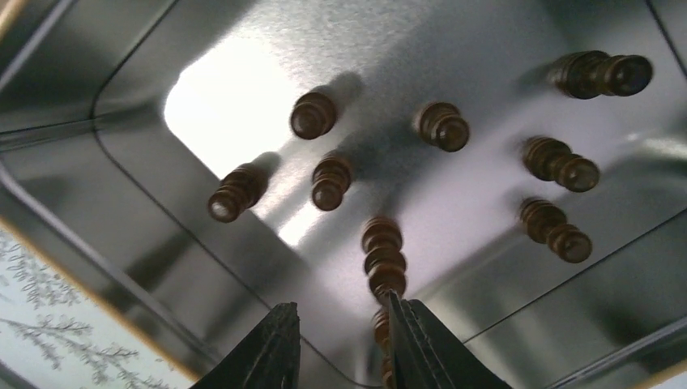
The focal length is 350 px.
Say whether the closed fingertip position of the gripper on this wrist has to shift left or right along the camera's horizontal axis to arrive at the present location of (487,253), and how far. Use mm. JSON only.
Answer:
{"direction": "right", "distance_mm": 58}

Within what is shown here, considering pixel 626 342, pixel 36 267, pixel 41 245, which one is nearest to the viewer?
pixel 41 245

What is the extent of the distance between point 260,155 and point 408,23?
7.2 cm

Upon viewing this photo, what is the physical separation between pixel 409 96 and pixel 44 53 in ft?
0.359

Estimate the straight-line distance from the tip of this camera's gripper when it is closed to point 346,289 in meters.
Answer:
0.060

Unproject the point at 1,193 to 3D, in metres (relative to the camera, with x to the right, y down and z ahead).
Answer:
(-0.094, -0.001, 0.094)

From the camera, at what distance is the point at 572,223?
14.0cm

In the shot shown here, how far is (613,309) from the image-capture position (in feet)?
0.462

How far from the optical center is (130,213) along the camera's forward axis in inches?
5.30

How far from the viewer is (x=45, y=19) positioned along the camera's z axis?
0.082 meters

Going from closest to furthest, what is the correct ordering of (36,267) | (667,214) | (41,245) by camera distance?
(41,245), (667,214), (36,267)

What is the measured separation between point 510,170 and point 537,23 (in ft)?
0.170

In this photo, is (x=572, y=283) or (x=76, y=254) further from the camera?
(x=572, y=283)

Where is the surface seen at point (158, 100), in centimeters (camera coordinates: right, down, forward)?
(-7.1, -3.6, 13.0)

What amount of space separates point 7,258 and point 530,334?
0.239 metres

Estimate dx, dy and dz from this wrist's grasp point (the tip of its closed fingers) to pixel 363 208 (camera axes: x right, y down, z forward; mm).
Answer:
(6, -29, 47)

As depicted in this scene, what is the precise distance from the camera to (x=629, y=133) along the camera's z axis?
0.419 ft

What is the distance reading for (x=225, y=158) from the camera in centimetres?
13.7

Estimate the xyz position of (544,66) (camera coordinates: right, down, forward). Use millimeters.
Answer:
(70, -46, 122)

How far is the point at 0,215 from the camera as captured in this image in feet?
0.298

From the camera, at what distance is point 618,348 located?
0.114m

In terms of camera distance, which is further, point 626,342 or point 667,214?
point 667,214

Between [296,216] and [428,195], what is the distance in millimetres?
54

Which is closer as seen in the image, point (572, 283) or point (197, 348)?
point (197, 348)

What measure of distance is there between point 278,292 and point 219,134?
7.3cm

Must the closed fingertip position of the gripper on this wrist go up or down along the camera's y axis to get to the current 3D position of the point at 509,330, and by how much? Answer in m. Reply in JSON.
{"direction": "down", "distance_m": 0.025}

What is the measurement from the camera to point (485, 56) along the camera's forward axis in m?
0.121
